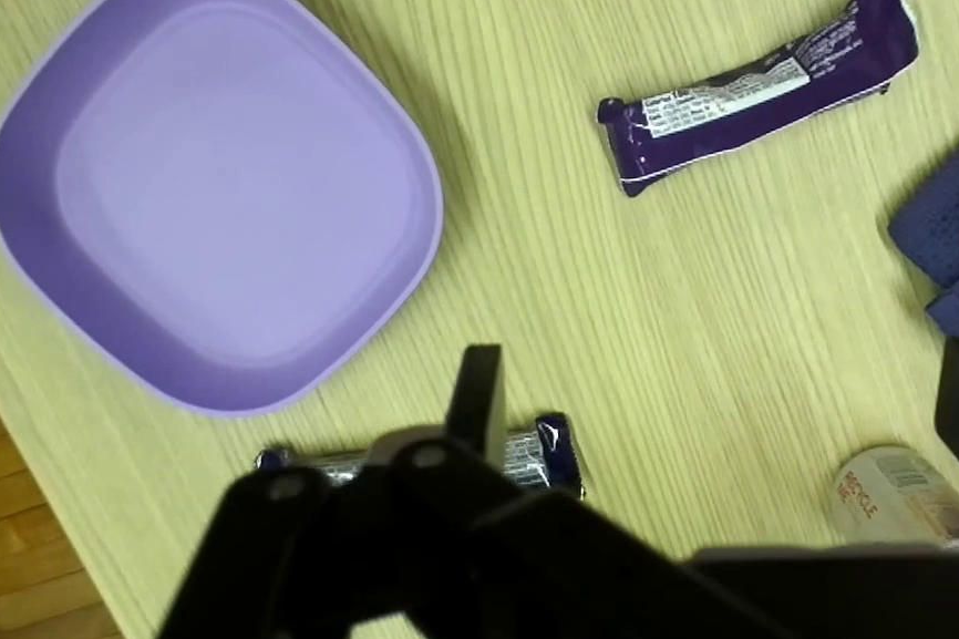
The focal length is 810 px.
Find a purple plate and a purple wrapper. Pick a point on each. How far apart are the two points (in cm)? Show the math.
Purple plate: pixel (215, 178), depth ~ 38.9 cm
Purple wrapper: pixel (682, 126), depth ~ 35.7 cm
Gap across the image ~ 22.1 cm
Depth gap = 38.9 - 35.7 = 3.2 cm
Straight-line distance = sqrt(gap across the image**2 + depth gap**2) = sqrt(22.1**2 + 3.2**2) = 22.3 cm
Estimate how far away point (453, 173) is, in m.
0.389
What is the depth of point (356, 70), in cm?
35.5
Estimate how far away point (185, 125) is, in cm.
38.4
